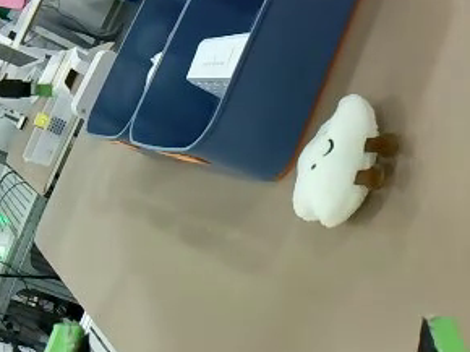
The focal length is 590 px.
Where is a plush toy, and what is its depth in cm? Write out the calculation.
Location: (336, 169)
Edges: (301, 218), (376, 124)
Size in pixels = sqrt((376 - 301)^2 + (218 - 124)^2) = 120 px
Physical size ≈ 9.1 cm
Distance = focal length * physical size / size in pixels = 590 * 9.1 / 120 = 44.7 cm
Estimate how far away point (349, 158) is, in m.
0.418
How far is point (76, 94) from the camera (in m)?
2.082
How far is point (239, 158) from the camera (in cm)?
51.8
